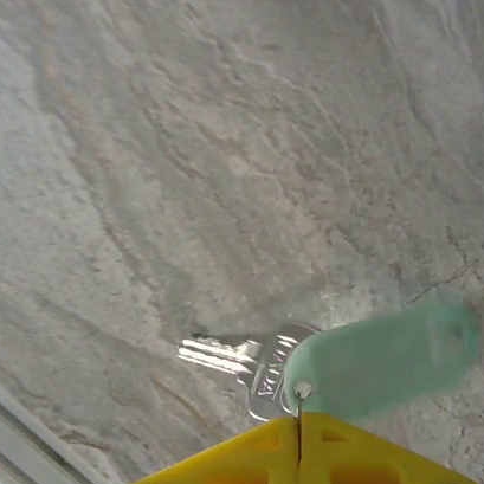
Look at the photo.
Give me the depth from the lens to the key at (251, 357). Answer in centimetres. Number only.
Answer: 13.5
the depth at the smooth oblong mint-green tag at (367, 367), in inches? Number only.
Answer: 4.7
